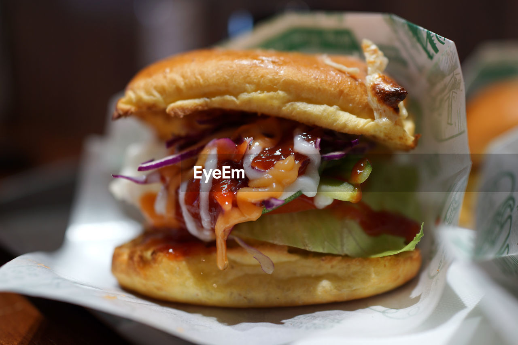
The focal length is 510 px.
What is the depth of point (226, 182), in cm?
16.5
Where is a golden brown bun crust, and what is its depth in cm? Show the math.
Pixel: (251, 278)
Edge pixels: (112, 270), (410, 278)
Apparent span = sqrt((410 - 112)^2 + (278 - 270)^2) = 298 px
Physical span ≈ 9.9 cm
Distance from the camera = focal length * physical span / apparent span = 510 * 9.9 / 298 = 16.9 cm
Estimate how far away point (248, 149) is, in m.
0.164
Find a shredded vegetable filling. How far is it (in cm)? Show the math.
Pixel: (263, 180)
Edge pixels: (141, 196), (366, 161)
Apparent span = sqrt((366 - 141)^2 + (196 - 161)^2) = 228 px
Physical span ≈ 7.5 cm
Distance from the camera = focal length * physical span / apparent span = 510 * 7.5 / 228 = 16.8 cm
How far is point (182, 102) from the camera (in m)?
0.166
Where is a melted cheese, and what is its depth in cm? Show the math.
Pixel: (377, 78)
Edge pixels: (366, 40), (388, 119)
Apparent span = sqrt((388 - 366)^2 + (119 - 40)^2) = 82 px
Physical span ≈ 2.7 cm
Distance from the camera = focal length * physical span / apparent span = 510 * 2.7 / 82 = 16.8 cm
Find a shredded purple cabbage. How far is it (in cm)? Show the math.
Pixel: (169, 159)
Edge pixels: (136, 169), (202, 149)
Apparent span = sqrt((202 - 136)^2 + (169 - 149)^2) = 69 px
Physical span ≈ 2.5 cm
Distance from the camera = focal length * physical span / apparent span = 510 * 2.5 / 69 = 18.5 cm
